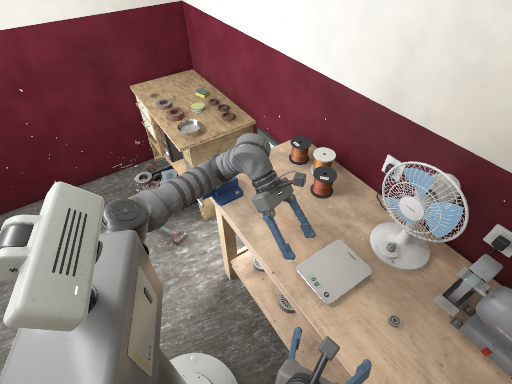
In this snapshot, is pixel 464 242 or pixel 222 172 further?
pixel 464 242

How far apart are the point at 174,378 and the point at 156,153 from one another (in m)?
2.211

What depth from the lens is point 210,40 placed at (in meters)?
2.058

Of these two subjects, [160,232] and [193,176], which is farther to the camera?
[160,232]

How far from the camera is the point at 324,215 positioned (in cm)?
121.0

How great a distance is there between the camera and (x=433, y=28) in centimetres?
85.6

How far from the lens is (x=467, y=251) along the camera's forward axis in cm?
105.3

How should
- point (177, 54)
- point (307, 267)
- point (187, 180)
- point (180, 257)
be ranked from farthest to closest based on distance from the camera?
point (177, 54) > point (180, 257) > point (307, 267) > point (187, 180)

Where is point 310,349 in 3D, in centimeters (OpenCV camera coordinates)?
(26.7, 77.1, 143.9)

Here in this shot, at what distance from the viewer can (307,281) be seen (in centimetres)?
98.7

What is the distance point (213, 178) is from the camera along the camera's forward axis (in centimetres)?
93.5

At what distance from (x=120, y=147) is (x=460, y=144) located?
2502 millimetres

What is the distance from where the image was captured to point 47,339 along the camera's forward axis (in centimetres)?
48.3

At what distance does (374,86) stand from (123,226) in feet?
3.220

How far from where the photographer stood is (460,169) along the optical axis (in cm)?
95.5

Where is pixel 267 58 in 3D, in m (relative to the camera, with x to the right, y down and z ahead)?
(0.062, -0.721, 1.587)

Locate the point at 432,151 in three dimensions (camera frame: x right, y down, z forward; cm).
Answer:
(60.7, -13.9, 101.1)

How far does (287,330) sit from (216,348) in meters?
0.459

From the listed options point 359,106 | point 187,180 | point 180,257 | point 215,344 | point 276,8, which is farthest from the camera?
point 180,257

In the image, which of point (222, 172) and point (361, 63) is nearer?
point (222, 172)

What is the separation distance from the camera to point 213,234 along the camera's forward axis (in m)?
2.225

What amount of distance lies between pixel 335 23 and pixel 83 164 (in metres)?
2.282

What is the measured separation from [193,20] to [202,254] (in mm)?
1708
